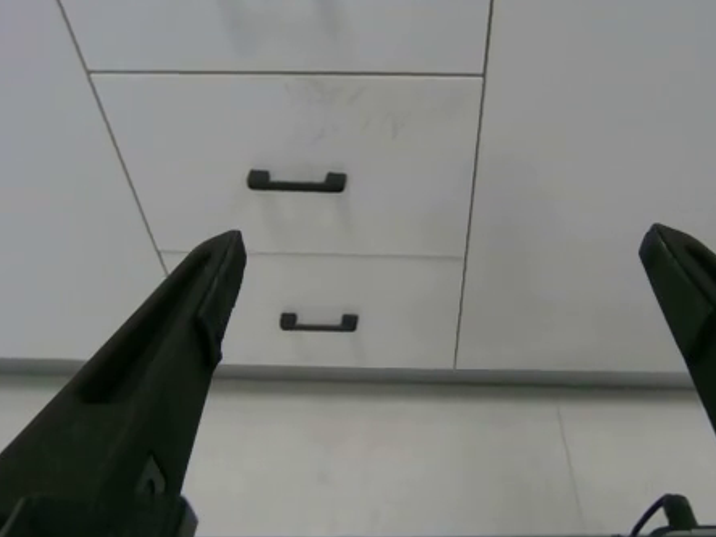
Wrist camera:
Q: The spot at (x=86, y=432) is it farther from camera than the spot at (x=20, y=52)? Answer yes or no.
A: no
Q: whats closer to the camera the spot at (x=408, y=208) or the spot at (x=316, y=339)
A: It looks like the spot at (x=408, y=208) is nearer.
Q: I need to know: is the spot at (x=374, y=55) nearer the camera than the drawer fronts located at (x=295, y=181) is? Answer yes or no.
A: yes
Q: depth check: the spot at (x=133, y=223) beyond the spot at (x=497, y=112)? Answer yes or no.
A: yes
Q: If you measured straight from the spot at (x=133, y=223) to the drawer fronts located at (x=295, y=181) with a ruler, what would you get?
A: It comes to 209 mm.
